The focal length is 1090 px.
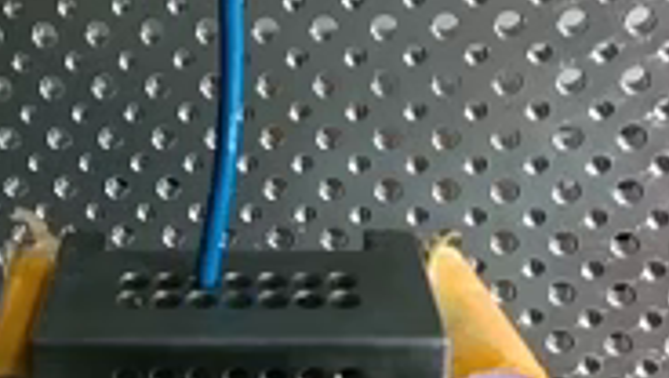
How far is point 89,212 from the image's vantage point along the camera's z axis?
0.408m

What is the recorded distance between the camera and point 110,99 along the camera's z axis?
386mm

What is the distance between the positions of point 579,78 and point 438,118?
1.88 inches

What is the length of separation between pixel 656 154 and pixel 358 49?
105 mm

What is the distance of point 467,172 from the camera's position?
0.388 meters

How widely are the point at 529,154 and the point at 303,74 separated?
0.082 m

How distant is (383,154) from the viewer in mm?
387

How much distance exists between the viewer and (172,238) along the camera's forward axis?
41.2cm

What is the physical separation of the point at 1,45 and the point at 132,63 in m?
0.048

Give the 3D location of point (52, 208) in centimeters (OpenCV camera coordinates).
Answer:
(-10.7, 0.8, 40.8)

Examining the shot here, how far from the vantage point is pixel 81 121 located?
0.392 metres

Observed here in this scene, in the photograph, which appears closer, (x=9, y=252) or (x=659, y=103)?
(x=659, y=103)

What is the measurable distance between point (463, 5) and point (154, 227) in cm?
14.0

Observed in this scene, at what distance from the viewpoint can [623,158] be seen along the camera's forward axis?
38.1 cm

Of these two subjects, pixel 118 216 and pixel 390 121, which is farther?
pixel 118 216

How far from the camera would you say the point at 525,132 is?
1.246 ft

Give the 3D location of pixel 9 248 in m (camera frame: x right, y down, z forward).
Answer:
(-0.126, 0.024, 0.415)

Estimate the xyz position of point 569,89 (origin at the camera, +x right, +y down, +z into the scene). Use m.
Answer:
(0.077, -0.034, 0.374)

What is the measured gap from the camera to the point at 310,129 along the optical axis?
1.264 feet

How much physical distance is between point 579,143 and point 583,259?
0.044 meters
